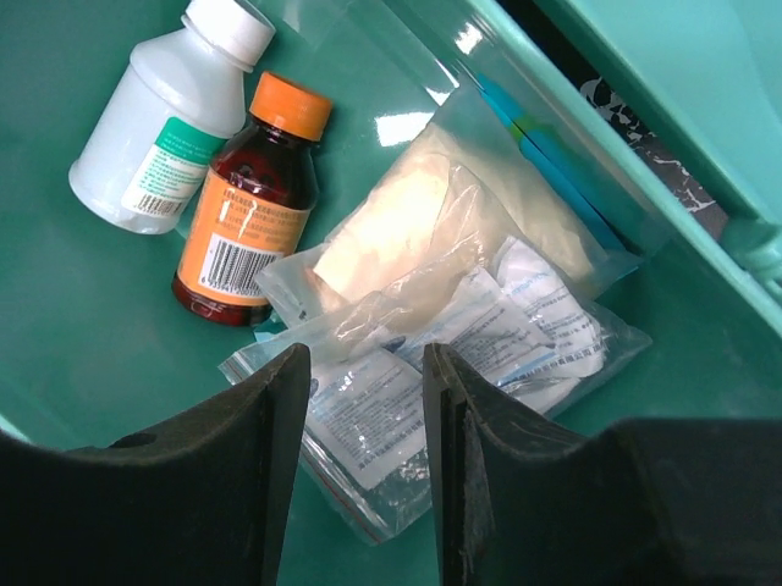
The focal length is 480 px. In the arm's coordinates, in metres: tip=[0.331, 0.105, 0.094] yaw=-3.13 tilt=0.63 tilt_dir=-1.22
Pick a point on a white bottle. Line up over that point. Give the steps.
White bottle: pixel (175, 109)
Spot straight below the gripper: (376, 335)
Offset right in the picture ≈ -0.080 m
Offset up in the picture ≈ 0.074 m
Picture right, in the arm's axes = (cos(yaw), sin(yaw)) = (cos(-3.13), sin(-3.13)) = (-1.000, -0.012)
Picture up, in the arm's axes = (-sin(yaw), cos(yaw)) = (0.012, -1.000)
Move = offset right * picture right + offset up * picture up = -0.080 * (-1.000, -0.012) + 0.074 * (0.012, -1.000) = (0.081, -0.073) m
New position = tip + move = (0.331, 0.105) + (0.081, -0.073) = (0.412, 0.032) m
Distance to move = sqrt(0.081^2 + (-0.073)^2) = 0.109 m
Already lined up (within 0.02 m)? 0.109 >= 0.02, so no
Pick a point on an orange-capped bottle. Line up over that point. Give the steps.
Orange-capped bottle: pixel (259, 195)
Spot straight below the gripper: (376, 335)
Offset right in the picture ≈ -0.050 m
Offset up in the picture ≈ 0.044 m
Picture right, in the arm's axes = (cos(yaw), sin(yaw)) = (cos(-3.13), sin(-3.13)) = (-1.000, -0.012)
Picture up, in the arm's axes = (-sin(yaw), cos(yaw)) = (0.012, -1.000)
Move = offset right * picture right + offset up * picture up = -0.050 * (-1.000, -0.012) + 0.044 * (0.012, -1.000) = (0.051, -0.043) m
New position = tip + move = (0.331, 0.105) + (0.051, -0.043) = (0.382, 0.062) m
Distance to move = sqrt(0.051^2 + (-0.043)^2) = 0.067 m
Already lined up (within 0.02 m)? 0.067 >= 0.02, so no
